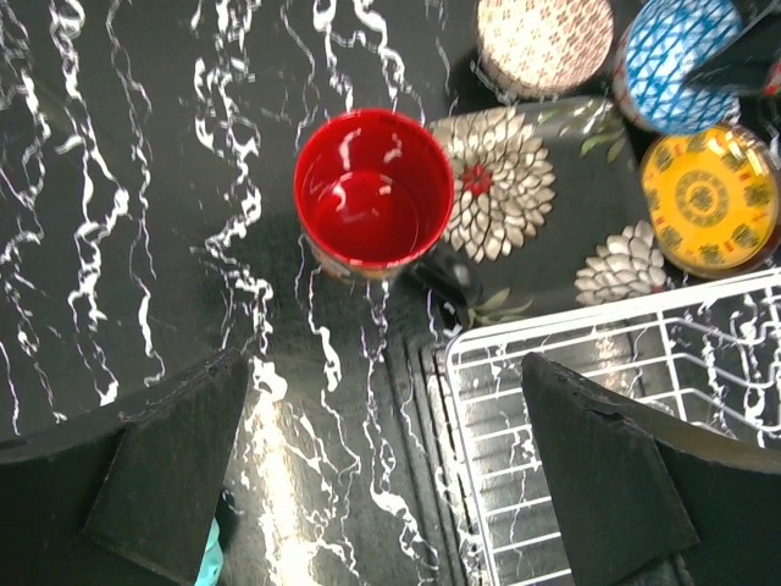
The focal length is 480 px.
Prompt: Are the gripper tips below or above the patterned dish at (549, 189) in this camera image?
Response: Below.

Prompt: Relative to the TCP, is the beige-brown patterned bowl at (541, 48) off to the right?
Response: Yes.

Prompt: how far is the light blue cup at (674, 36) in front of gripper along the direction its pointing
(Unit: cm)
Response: 35.2 centimetres.

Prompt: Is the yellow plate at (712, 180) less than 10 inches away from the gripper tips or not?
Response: No.

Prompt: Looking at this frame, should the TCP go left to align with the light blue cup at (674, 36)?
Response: No.

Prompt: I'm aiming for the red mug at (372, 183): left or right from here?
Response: Left.

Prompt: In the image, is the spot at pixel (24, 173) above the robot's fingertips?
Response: Yes.

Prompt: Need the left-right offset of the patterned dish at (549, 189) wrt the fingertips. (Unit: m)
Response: 0.142 metres right.

